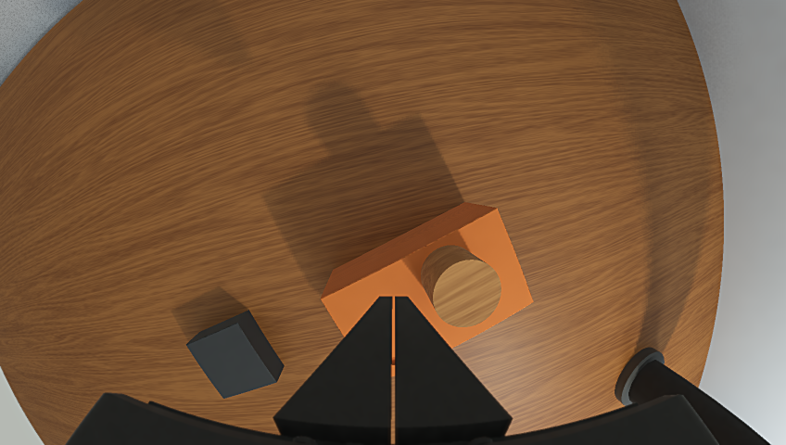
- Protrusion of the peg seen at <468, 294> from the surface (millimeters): 40
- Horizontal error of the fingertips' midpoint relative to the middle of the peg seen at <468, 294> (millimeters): 41
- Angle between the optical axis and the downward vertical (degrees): 8
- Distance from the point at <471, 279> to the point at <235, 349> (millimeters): 211
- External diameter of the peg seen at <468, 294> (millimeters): 38
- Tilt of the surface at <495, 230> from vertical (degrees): 90
